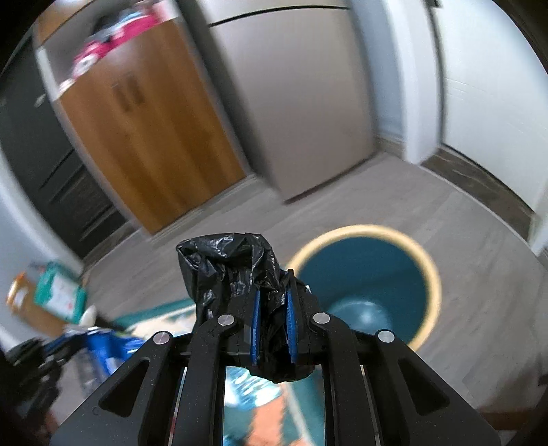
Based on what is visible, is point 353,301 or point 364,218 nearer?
point 353,301

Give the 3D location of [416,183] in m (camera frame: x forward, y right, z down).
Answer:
(0.743, 0.609, -0.187)

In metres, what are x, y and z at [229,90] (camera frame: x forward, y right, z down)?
(0.612, -0.156, -0.472)

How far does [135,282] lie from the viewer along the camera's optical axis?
0.860 meters

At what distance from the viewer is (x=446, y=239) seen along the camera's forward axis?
0.530m

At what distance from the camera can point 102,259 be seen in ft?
3.724

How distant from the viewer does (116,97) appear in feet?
1.716

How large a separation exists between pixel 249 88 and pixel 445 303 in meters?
0.859

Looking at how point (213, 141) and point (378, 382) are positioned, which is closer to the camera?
point (378, 382)

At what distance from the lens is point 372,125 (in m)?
0.829

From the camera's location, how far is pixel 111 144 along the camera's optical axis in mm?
618

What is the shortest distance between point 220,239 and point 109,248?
63.11 inches

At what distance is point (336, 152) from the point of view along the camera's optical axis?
0.830 m

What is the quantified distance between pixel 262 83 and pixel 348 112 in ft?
1.289

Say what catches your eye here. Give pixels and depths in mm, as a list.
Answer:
- crumpled black plastic bag [233,268]: 130 mm

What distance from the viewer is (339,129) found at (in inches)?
30.25

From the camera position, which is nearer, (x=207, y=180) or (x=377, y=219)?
(x=377, y=219)

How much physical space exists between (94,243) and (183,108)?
136.5 cm
